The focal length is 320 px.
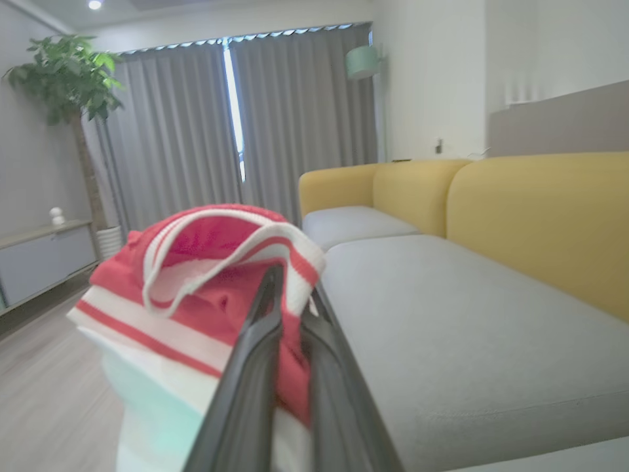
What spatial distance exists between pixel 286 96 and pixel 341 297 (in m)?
2.987

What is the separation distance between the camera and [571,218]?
0.888 metres

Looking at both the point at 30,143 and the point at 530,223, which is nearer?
the point at 530,223

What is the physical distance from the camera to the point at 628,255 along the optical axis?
0.735 m

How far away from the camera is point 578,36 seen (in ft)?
4.781

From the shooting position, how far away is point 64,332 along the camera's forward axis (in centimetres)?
160.6

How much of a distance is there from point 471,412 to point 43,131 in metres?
3.381

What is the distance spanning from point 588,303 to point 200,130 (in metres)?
3.485

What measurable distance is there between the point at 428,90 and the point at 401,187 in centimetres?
77.8

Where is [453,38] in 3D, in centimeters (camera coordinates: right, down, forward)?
(80.2, -114.8, 193.7)

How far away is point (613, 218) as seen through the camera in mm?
771

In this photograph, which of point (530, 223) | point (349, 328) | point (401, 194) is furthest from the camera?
point (401, 194)

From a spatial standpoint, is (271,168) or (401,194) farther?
(271,168)

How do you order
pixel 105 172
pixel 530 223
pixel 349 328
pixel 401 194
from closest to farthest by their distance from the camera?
pixel 349 328, pixel 530 223, pixel 401 194, pixel 105 172

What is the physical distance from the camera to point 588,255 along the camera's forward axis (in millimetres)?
836

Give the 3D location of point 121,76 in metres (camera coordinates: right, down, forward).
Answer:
(-2.018, -1.679, 3.222)

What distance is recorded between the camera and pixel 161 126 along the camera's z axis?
11.005 feet

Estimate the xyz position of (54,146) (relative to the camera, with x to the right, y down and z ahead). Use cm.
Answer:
(-224.9, -78.1, 257.9)

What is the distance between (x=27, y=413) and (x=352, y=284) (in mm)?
1246

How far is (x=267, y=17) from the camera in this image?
3.251 m

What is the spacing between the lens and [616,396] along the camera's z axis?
1.682 ft

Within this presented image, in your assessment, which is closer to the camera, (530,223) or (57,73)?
(530,223)

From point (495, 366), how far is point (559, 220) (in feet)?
1.889
